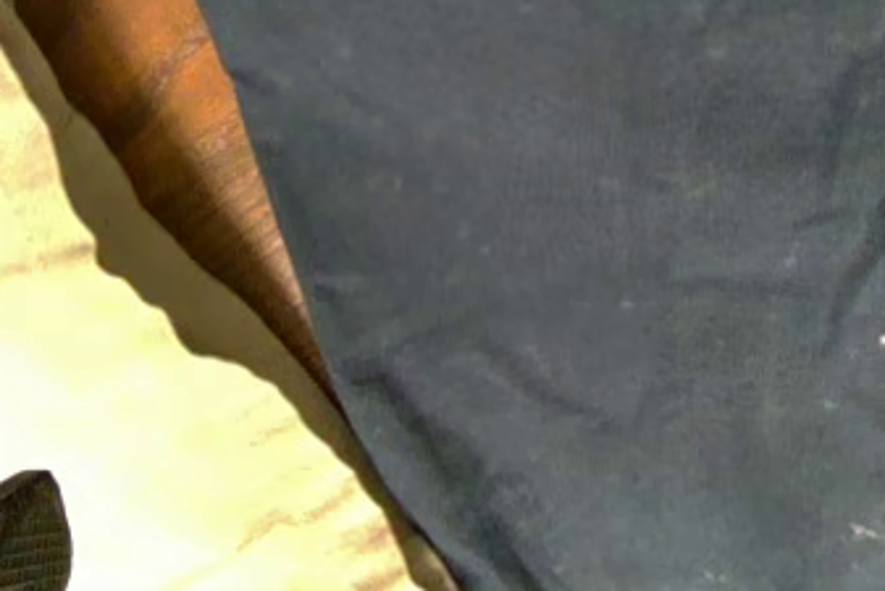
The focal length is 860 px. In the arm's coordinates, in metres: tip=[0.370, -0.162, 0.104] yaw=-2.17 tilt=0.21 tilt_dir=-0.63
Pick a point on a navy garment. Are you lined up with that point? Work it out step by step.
Navy garment: pixel (778, 66)
Going straight down, the gripper lands at: (480, 273)
Error right in the picture ≈ 0.059 m
Error up in the picture ≈ 0.049 m
Picture right, in the arm's axes = (cos(yaw), sin(yaw)) = (cos(-2.17), sin(-2.17)) = (-0.564, -0.826)
Picture up, in the arm's axes = (-sin(yaw), cos(yaw)) = (0.826, -0.564)
Move = error right * picture right + error up * picture up = 0.059 * (-0.564, -0.826) + 0.049 * (0.826, -0.564) = (0.007, -0.076) m
Target = tip + move = (0.370, -0.162) + (0.007, -0.076) = (0.377, -0.238) m
Distance to move = sqrt(0.007^2 + (-0.076)^2) = 0.076 m
Lined up (within 0.02 m)? 0.076 >= 0.02, so no
